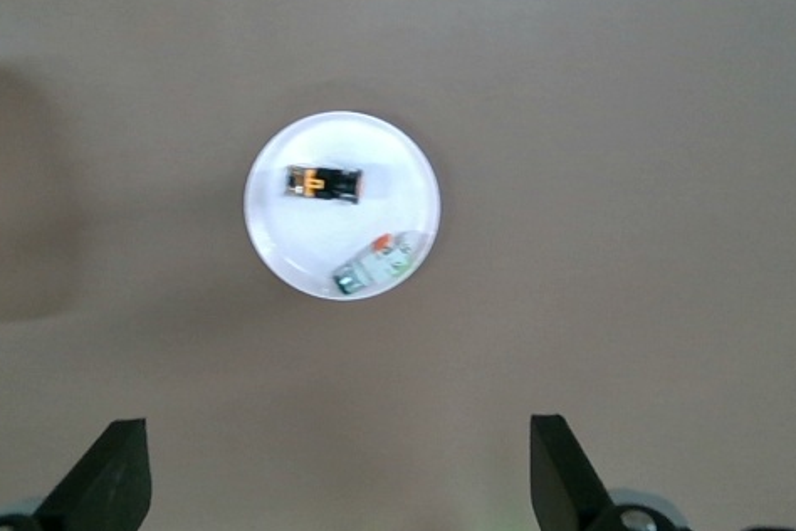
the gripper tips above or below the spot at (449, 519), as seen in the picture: Above.
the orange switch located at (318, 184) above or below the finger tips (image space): Above.
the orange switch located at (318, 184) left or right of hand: Left.
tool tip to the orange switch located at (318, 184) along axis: 44.3 cm.
